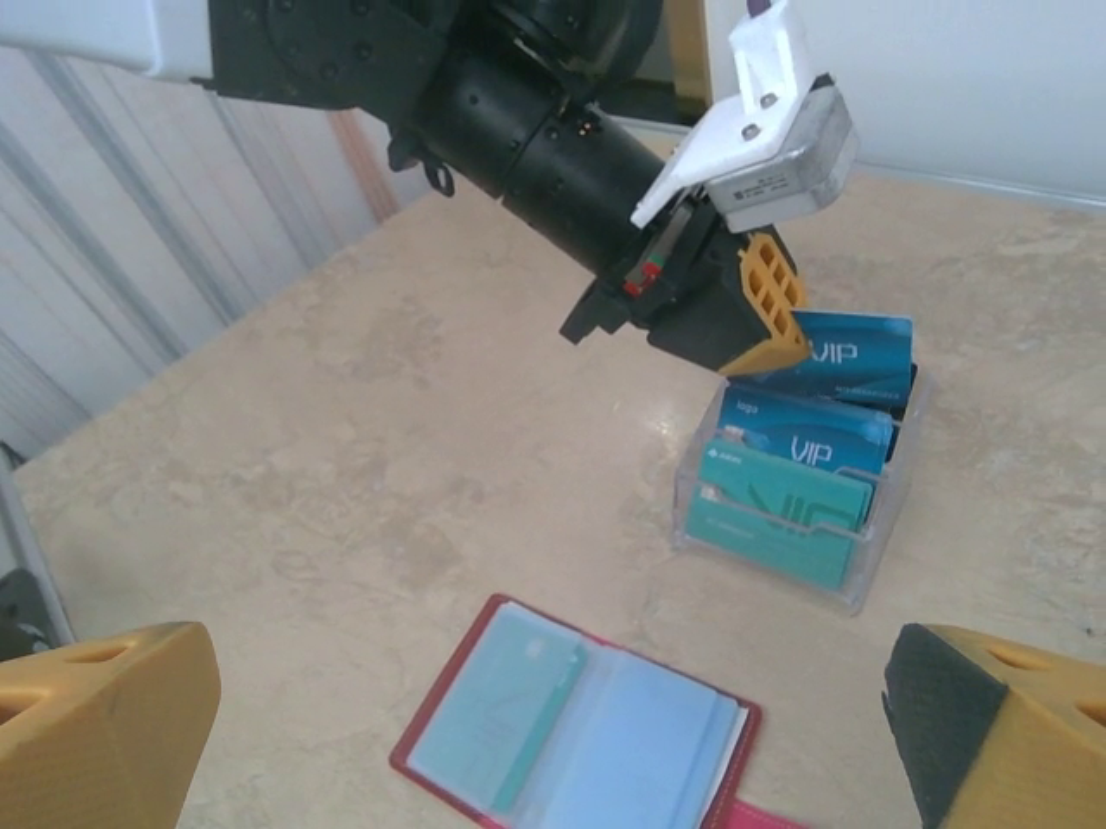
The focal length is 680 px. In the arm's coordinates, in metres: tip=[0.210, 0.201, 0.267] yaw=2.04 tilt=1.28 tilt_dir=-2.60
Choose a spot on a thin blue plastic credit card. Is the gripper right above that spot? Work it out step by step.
Thin blue plastic credit card: pixel (851, 346)
Where the gripper would land: below the image
Gap right in the image ≈ 0.103 m
Gap up in the image ≈ 0.193 m
Image right, in the arm's axes = (cos(yaw), sin(yaw)) = (cos(2.04), sin(2.04)) = (-0.452, 0.892)
Image up, in the arm's axes = (-sin(yaw), cos(yaw)) = (-0.892, -0.452)
Move = gap right × image right + gap up × image up = 0.103 × (-0.452, 0.892) + 0.193 × (-0.892, -0.452) = (-0.219, 0.005) m
New position = tip + move = (0.210, 0.201) + (-0.219, 0.005) = (-0.009, 0.206) m
Distance to move = √((-0.219)² + 0.005²) = 0.219 m
Lined up (within 0.02 m)? 0.219 ≥ 0.02, so no
